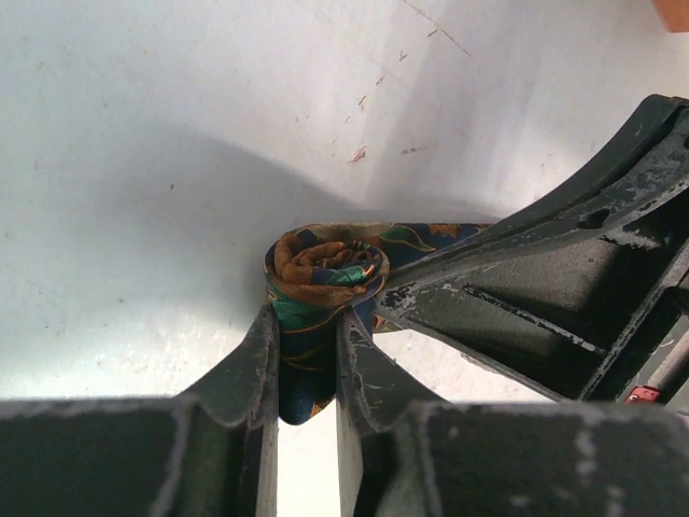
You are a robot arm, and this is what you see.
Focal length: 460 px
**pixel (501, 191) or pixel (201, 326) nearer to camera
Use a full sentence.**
Weighing pixel (501, 191) against pixel (201, 326) for camera distance, the nearer is pixel (201, 326).

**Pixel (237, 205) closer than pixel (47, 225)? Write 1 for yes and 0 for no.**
0

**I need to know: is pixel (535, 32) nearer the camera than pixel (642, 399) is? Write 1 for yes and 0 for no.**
0

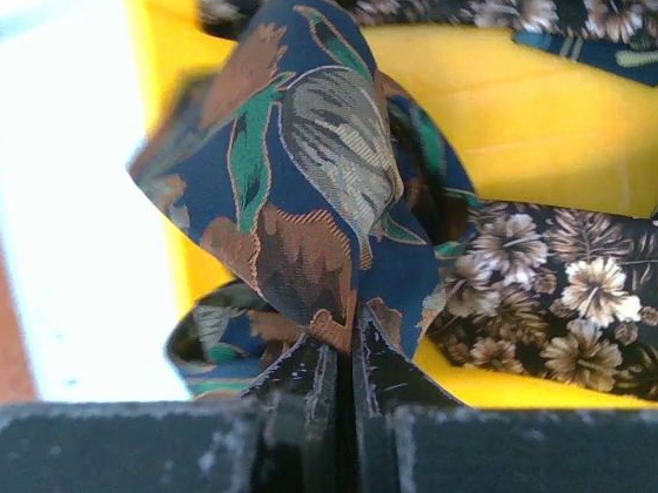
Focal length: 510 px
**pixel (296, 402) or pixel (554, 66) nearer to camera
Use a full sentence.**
Weighing pixel (296, 402) against pixel (554, 66) for camera distance, the nearer is pixel (296, 402).

